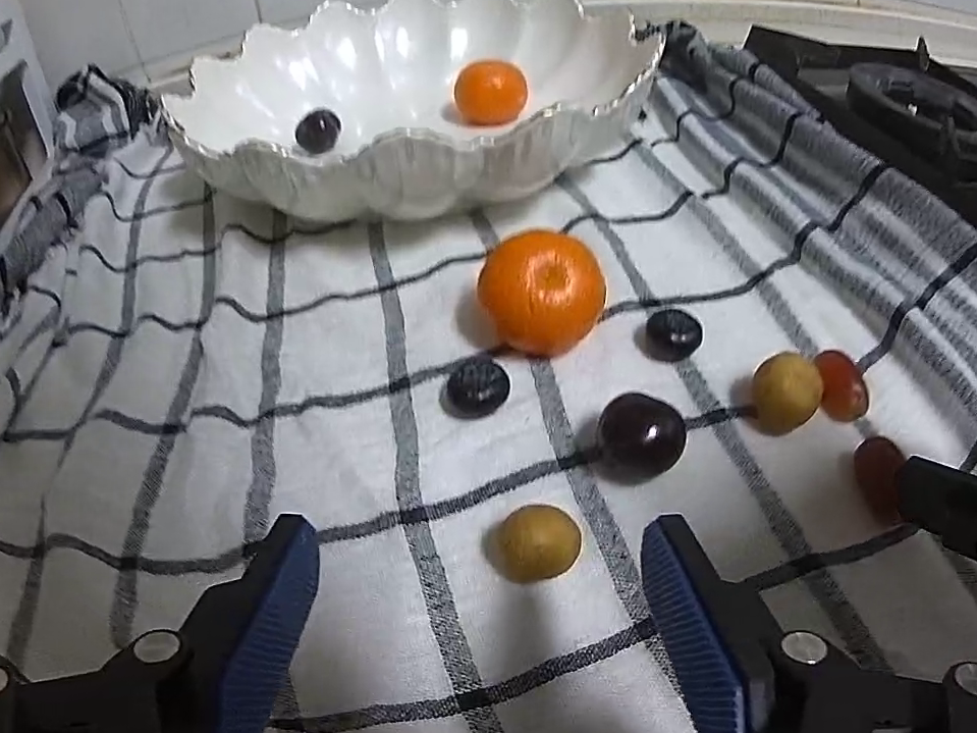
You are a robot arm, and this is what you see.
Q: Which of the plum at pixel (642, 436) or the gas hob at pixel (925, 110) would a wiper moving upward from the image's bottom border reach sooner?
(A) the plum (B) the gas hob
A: A
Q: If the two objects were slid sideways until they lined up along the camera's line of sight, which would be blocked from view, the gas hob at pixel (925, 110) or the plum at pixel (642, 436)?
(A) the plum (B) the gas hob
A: B
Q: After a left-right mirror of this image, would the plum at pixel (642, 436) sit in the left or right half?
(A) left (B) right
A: A
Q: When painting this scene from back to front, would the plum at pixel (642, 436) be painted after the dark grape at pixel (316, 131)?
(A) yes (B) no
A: A
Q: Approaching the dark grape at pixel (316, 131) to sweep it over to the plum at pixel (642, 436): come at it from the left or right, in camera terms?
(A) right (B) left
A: B
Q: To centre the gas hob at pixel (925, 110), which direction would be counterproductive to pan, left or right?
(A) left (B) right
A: A
